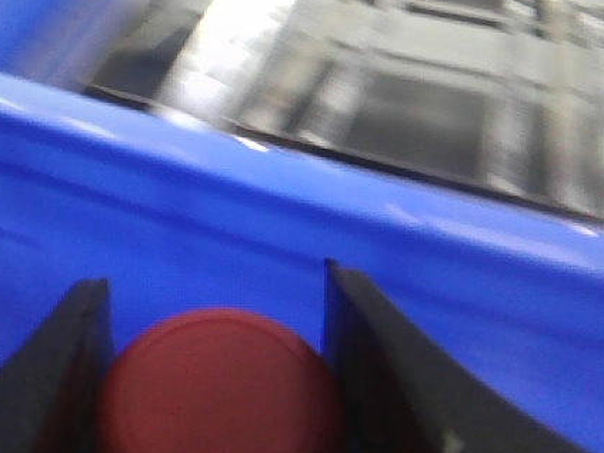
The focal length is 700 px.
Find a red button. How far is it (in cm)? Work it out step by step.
Position in the image: (219, 402)
Endpoints: (100, 401), (339, 401)
Size in the image = 339 - 100 = 239 px
Physical size: about 3.2 cm
Depth = focal length * physical size / size in the image = 700 * 3.2 / 239 = 9.4 cm
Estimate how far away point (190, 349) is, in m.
0.098
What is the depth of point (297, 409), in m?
0.091
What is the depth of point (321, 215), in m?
0.199
